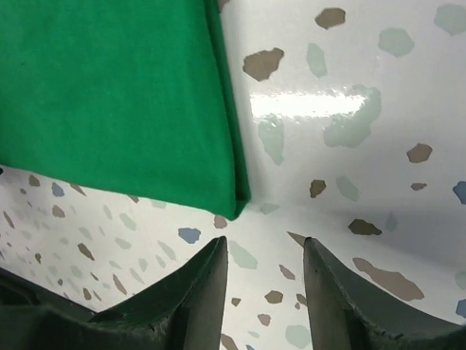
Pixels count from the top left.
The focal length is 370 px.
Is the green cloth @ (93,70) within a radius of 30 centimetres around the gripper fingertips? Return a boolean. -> true
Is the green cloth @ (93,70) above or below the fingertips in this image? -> above
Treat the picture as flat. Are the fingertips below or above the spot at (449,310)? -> above
